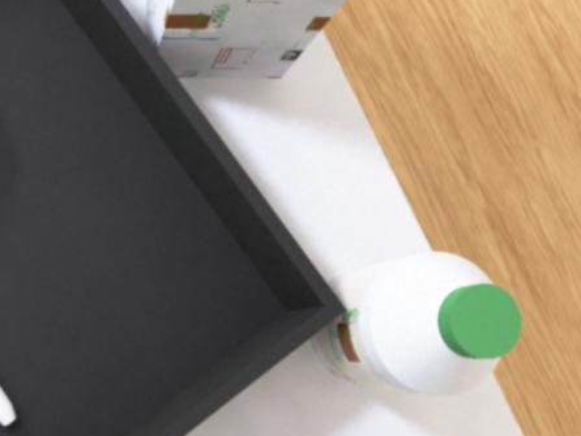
Give me the difference in range between the point at 283,99 and the point at 423,375, the first being farther. Answer: 0.120 m
Camera-wise, the point at 377,295 or the point at 502,193, which is closer? Answer: the point at 377,295
Please report the distance between the lens and the bottle at 418,325. Answer: 0.385 m
Give me the direct distance from the point at 515,357 to the bottle at 418,325. Answer: 1.111 m
Please tell me the depth of the point at 179,247 as seen from the camera. Answer: 0.485 m
